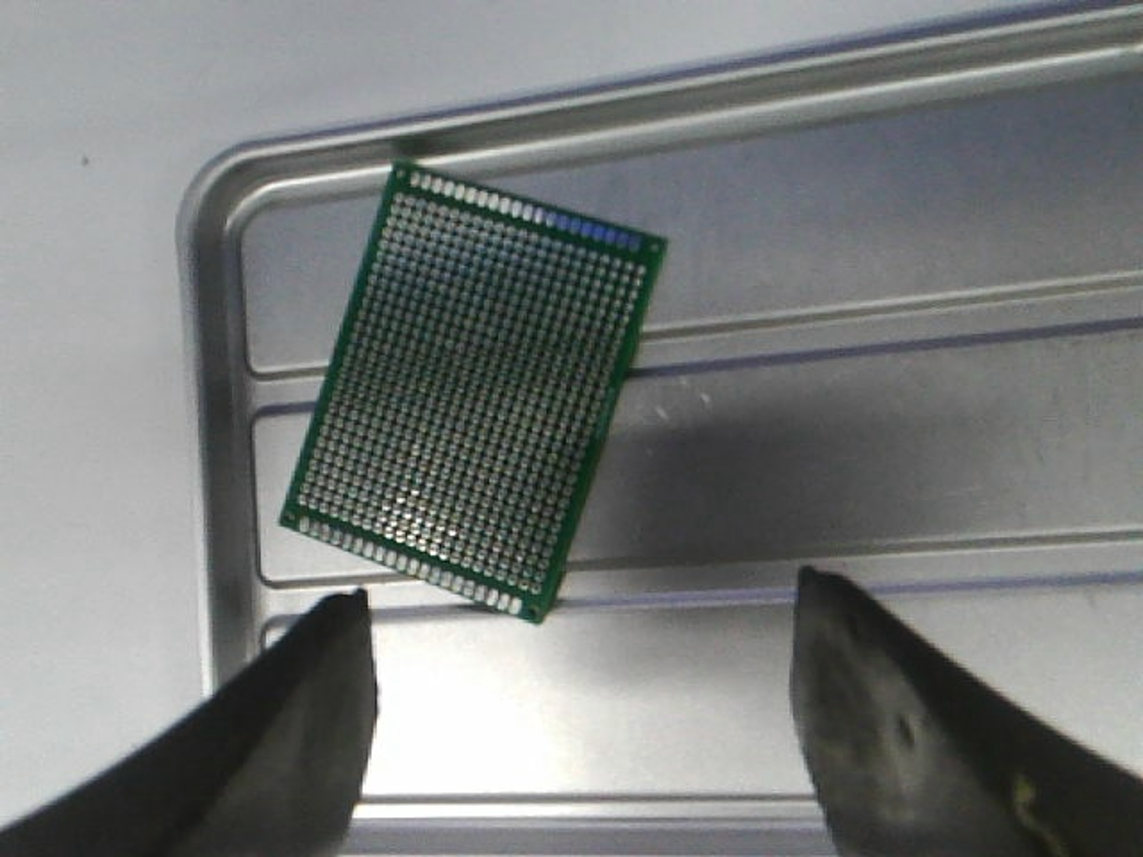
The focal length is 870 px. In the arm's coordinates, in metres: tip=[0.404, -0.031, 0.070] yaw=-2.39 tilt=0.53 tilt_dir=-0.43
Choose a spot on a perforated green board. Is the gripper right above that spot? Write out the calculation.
Perforated green board: pixel (490, 338)
Going straight down, the gripper lands at: (639, 608)
Gap right in the picture: about -0.027 m
Gap up in the picture: about 0.054 m
Picture right, in the arm's axes = (cos(yaw), sin(yaw)) = (cos(-2.39), sin(-2.39)) = (-0.731, -0.683)
Picture up, in the arm's axes = (-sin(yaw), cos(yaw)) = (0.683, -0.731)
Move = gap right * picture right + gap up * picture up = -0.027 * (-0.731, -0.683) + 0.054 * (0.683, -0.731) = (0.057, -0.021) m
New position = tip + move = (0.404, -0.031) + (0.057, -0.021) = (0.461, -0.052) m
Length of the move = sqrt(0.057^2 + (-0.021)^2) = 0.061 m
Lined up (within 0.02 m)? 0.061 >= 0.02, so no
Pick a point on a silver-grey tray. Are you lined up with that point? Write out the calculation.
Silver-grey tray: pixel (886, 382)
Going straight down, the gripper lands at: (639, 608)
Gap right in the picture: about 0.047 m
Gap up in the picture: about 0.041 m
Picture right, in the arm's axes = (cos(yaw), sin(yaw)) = (cos(-2.39), sin(-2.39)) = (-0.731, -0.683)
Picture up, in the arm's axes = (-sin(yaw), cos(yaw)) = (0.683, -0.731)
Move = gap right * picture right + gap up * picture up = 0.047 * (-0.731, -0.683) + 0.041 * (0.683, -0.731) = (-0.006, -0.062) m
New position = tip + move = (0.404, -0.031) + (-0.006, -0.062) = (0.398, -0.093) m
Length of the move = sqrt((-0.006)^2 + (-0.062)^2) = 0.062 m
Lined up (within 0.02 m)? 0.062 >= 0.02, so no
